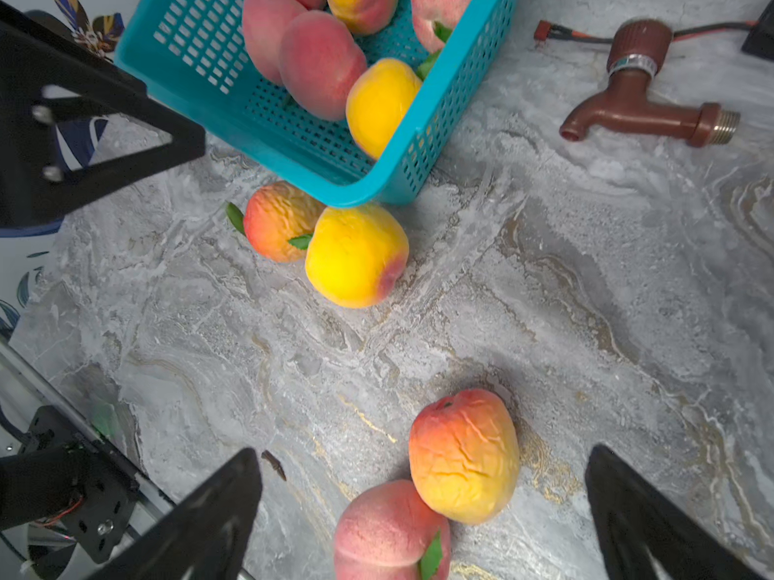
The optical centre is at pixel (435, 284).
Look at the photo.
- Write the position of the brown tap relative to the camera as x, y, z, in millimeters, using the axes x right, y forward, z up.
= [142, 242, 116]
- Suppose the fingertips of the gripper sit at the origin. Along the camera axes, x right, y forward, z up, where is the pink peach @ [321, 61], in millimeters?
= [-88, 181, 219]
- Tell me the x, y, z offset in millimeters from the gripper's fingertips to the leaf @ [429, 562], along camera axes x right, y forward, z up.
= [1, 97, -104]
